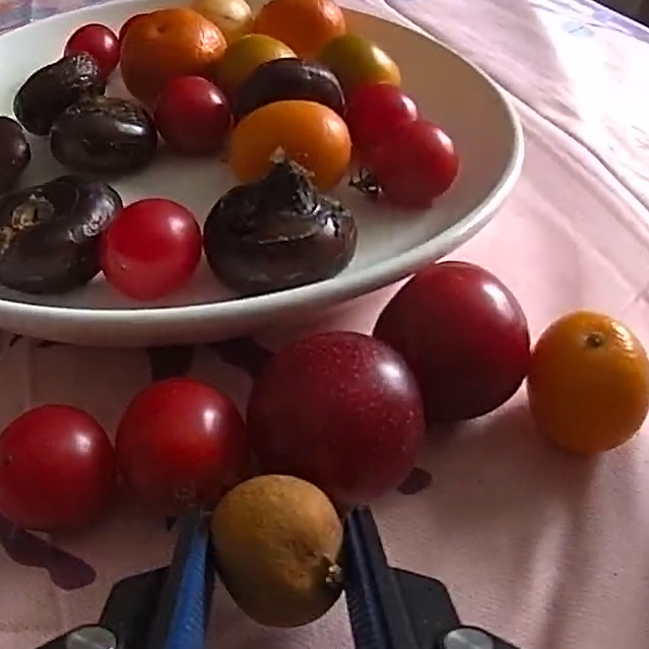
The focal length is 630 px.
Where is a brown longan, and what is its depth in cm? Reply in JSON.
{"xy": [278, 548], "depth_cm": 10.9}
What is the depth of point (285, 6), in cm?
25.8
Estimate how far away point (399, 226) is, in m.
0.203
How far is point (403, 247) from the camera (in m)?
0.193
